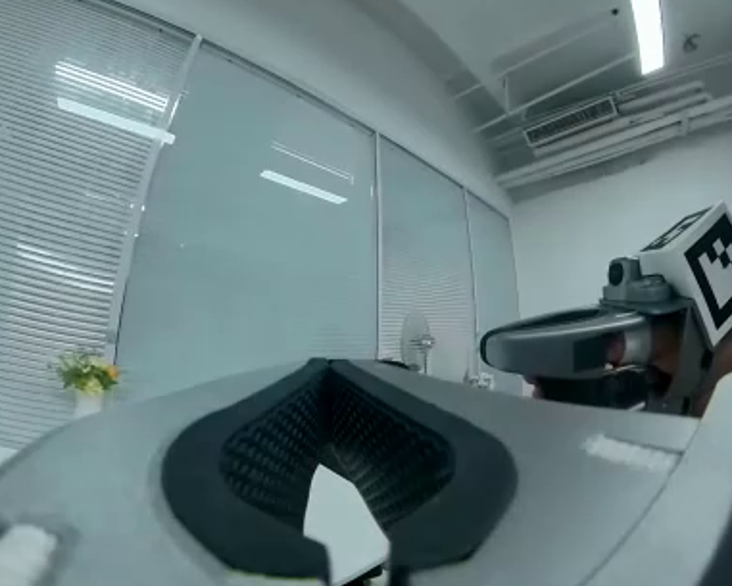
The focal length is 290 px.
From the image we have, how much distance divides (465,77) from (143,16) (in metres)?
2.579

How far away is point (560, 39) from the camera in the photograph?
1.556 meters

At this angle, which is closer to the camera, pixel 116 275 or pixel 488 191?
pixel 116 275

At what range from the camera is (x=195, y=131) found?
2.655 feet

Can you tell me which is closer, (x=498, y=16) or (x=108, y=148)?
(x=108, y=148)

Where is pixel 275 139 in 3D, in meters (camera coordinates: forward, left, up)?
(1.045, 0.368, 0.633)

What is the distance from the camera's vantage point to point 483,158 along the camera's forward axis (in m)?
2.590

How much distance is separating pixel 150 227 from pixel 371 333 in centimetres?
99.9

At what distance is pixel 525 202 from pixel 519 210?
0.340ft

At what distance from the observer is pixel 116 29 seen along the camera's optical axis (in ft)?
1.770

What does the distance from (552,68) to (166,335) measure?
322.3cm

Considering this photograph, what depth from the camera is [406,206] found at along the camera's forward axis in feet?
5.303

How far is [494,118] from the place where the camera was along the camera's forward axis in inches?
102.90

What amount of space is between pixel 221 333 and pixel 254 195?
516 millimetres

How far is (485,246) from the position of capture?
2.328m

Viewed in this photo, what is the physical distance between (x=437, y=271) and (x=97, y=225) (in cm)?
167.2

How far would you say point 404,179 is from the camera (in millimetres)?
1629

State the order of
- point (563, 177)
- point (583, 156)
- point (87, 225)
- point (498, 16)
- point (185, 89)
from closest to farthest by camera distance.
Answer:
point (87, 225), point (185, 89), point (498, 16), point (583, 156), point (563, 177)

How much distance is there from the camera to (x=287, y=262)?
3.515 ft

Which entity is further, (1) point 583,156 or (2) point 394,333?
(1) point 583,156

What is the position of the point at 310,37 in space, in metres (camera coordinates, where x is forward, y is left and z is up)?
(1.166, 0.263, 1.378)

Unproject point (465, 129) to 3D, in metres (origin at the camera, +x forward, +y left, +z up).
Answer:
(2.396, -0.984, 1.470)

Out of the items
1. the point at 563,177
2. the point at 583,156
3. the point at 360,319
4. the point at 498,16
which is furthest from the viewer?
the point at 563,177
